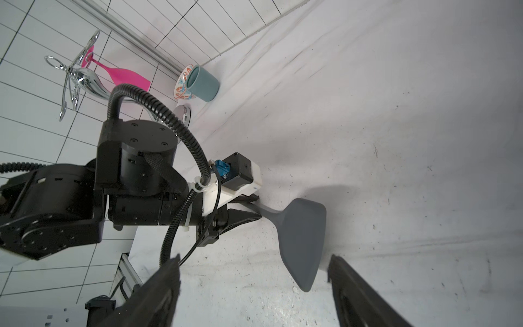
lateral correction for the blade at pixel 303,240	right
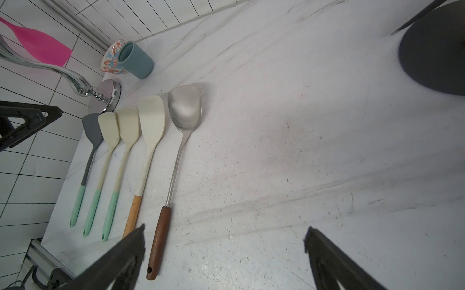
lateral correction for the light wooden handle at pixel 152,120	left
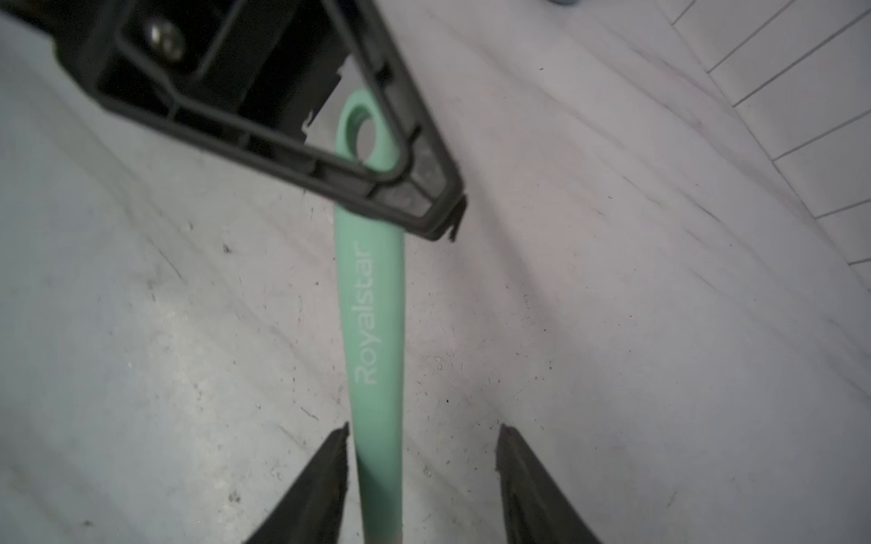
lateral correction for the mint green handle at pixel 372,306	left
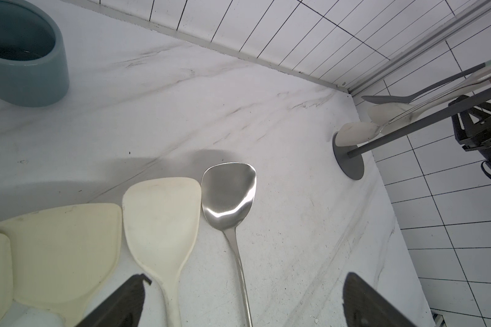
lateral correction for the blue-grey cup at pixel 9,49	left
